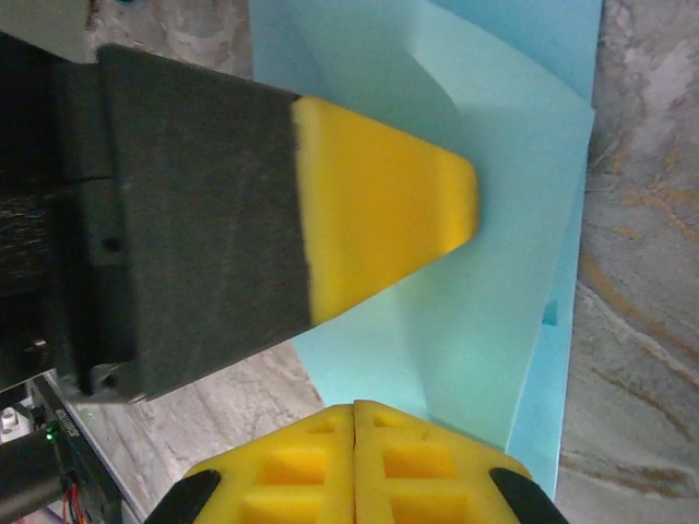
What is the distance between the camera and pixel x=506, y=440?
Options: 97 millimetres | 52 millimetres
97 millimetres
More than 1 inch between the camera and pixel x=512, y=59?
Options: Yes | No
Yes
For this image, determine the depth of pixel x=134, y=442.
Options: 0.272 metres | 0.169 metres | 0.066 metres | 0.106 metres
0.272 metres
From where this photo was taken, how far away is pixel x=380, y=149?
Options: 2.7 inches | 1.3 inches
2.7 inches
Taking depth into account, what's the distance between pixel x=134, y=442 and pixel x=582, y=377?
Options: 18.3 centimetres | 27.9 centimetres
27.9 centimetres
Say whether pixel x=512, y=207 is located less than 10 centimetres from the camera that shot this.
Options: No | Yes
Yes
